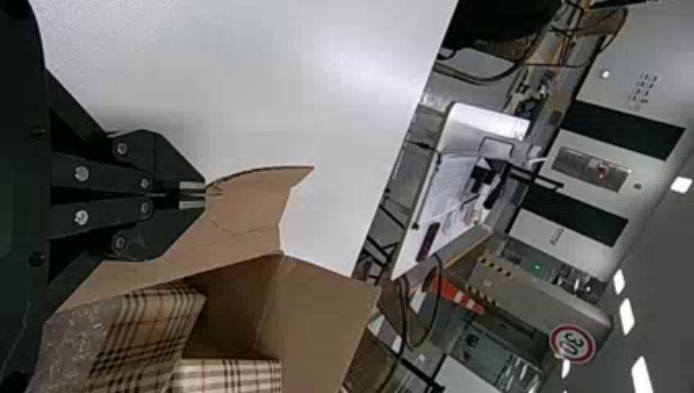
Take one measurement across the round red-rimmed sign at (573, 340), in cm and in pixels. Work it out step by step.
True size ≈ 41.6 cm
Edge pixels: (565, 359), (580, 328)
Size in pixels = √((580 - 565)² + (359 - 328)²) = 34 px
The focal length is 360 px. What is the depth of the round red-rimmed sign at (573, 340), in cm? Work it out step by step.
Distance from the camera = focal length · true size / size in pixels = 360 · 41.6 / 34 = 440.5 cm
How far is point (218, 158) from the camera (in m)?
0.294
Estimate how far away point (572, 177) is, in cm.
846.2
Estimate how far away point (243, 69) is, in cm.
27.6
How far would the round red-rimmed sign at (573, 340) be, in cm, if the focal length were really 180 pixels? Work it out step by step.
Distance from the camera = focal length · true size / size in pixels = 180 · 41.6 / 34 = 220.2 cm
